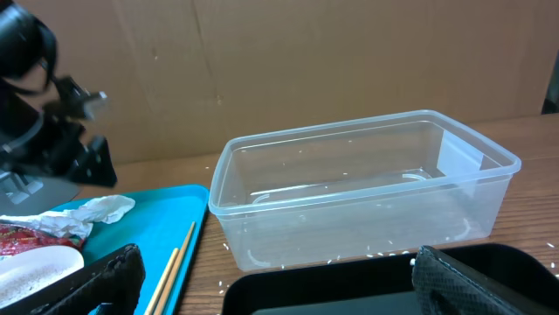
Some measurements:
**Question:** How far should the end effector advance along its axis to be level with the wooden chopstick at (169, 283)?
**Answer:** approximately 6.2 in

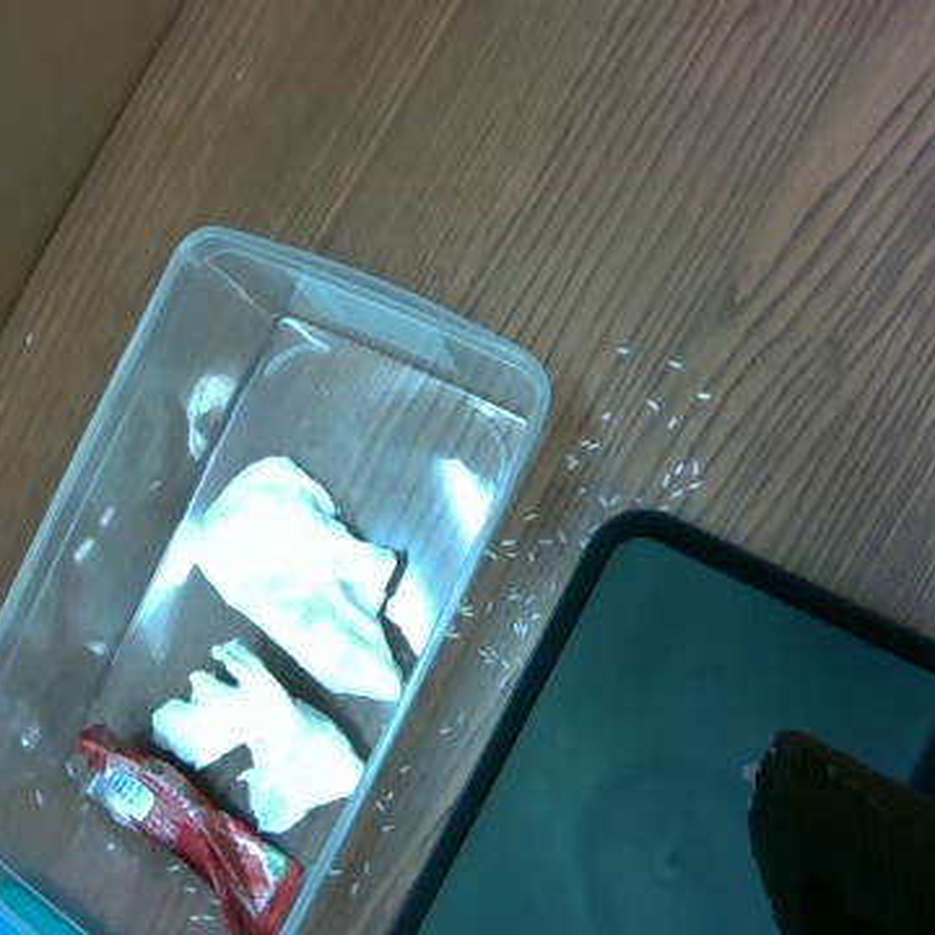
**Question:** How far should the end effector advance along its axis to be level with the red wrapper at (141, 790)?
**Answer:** approximately 10.1 in

